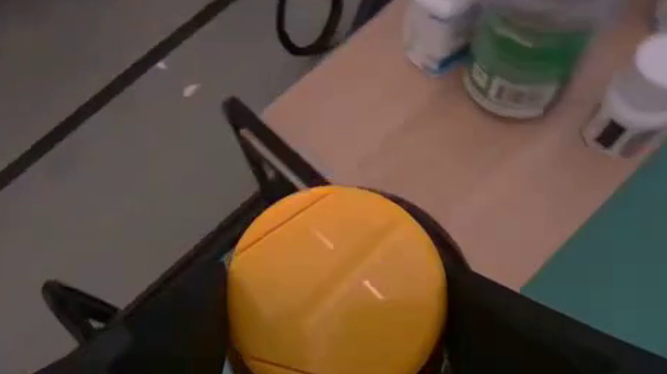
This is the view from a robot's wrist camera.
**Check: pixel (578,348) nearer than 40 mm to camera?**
Nope

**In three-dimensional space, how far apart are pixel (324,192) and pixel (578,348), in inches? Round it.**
roughly 2 in

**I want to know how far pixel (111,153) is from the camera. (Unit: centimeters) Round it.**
Somewhere near 158 cm.

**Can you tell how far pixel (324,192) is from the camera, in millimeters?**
106 mm, roughly.

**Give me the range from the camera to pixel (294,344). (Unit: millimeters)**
The depth is 93 mm.

